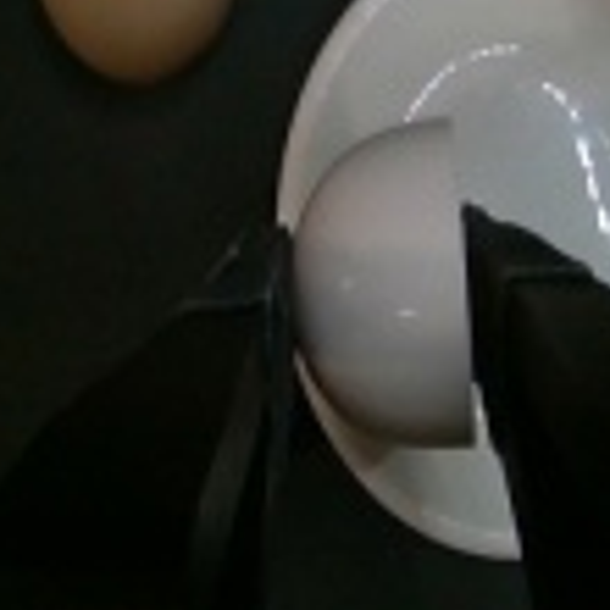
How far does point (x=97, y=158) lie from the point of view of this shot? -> Roughly 225 millimetres from the viewpoint.
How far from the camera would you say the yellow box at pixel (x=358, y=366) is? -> I can't spot any yellow box.
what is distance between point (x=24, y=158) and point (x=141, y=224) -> I'd say 33 millimetres.
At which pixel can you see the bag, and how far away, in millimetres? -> I don't see any bag in this image.
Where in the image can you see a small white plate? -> (x=596, y=146)
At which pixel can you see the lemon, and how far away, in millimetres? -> This image doesn't seem to have a lemon in it.
